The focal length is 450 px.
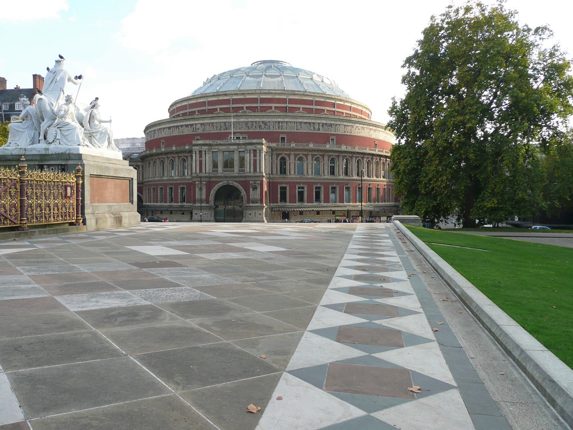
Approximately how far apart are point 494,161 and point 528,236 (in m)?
6.71

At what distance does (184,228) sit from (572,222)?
56.1m

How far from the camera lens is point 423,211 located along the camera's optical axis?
34811 millimetres

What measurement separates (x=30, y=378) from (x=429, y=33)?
36.6 meters

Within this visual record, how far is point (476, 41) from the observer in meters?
32.5

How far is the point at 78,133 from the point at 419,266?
14.0 meters

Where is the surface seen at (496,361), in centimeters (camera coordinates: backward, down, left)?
(-460, 148, -212)

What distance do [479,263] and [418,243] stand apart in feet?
11.5

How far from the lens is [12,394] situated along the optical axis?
3.43 m

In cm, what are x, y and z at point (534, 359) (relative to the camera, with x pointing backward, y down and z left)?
(-414, 131, -225)

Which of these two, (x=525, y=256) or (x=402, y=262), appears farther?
(x=525, y=256)

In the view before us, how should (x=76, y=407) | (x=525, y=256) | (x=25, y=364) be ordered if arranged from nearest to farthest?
(x=76, y=407)
(x=25, y=364)
(x=525, y=256)

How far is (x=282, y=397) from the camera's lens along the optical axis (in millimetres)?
3557

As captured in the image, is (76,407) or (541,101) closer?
(76,407)

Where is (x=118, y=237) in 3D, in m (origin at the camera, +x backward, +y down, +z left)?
(-15.02, 0.76, 5.61)

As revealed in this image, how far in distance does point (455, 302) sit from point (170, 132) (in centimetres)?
6843

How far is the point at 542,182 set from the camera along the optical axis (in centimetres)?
3459

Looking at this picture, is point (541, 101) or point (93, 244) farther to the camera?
point (541, 101)

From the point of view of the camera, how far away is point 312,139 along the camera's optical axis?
224ft

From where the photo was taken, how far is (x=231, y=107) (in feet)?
231

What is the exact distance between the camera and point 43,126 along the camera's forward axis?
17541 millimetres

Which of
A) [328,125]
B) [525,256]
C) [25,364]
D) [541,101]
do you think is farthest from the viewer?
[328,125]

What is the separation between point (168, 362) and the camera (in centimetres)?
419
